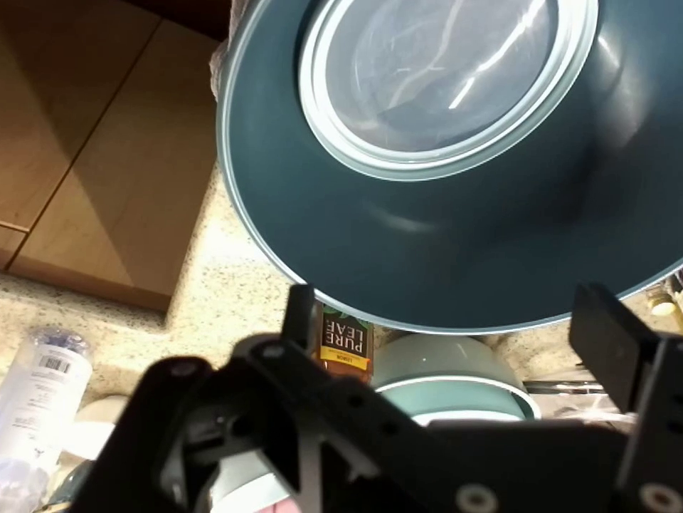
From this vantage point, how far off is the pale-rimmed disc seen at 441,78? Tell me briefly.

0.369 m or so.

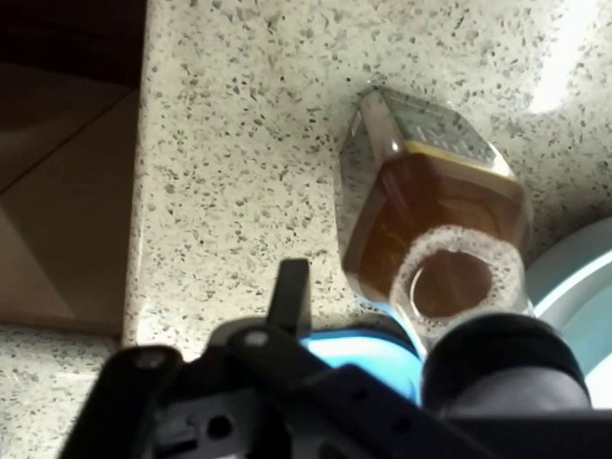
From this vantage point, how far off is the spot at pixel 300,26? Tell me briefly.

0.306 m or so.

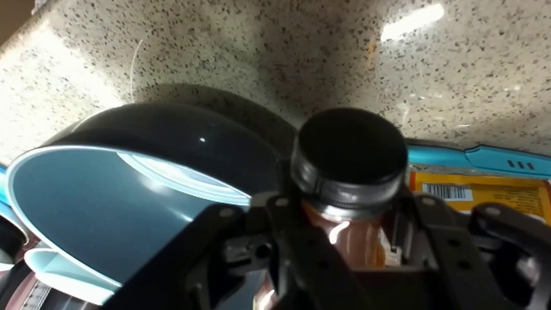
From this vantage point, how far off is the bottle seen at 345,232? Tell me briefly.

0.138 m or so.

